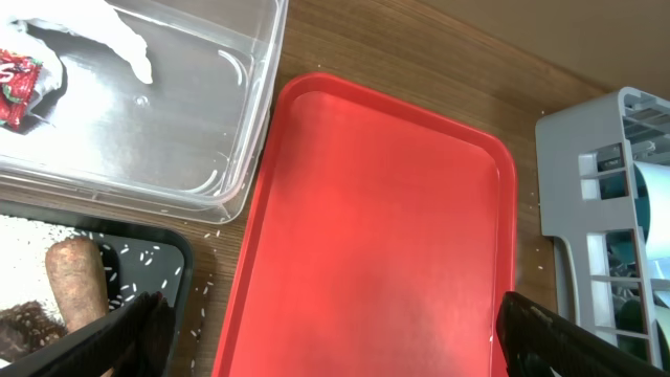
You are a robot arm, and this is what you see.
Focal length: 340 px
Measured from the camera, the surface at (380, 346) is 0.33 m away.
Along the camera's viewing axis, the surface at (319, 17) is 0.38 m out.
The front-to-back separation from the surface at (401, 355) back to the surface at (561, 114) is 0.10 m.
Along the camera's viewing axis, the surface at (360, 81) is 0.39 m out.
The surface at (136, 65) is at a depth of 0.29 m.
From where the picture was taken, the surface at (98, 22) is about 0.28 m away.
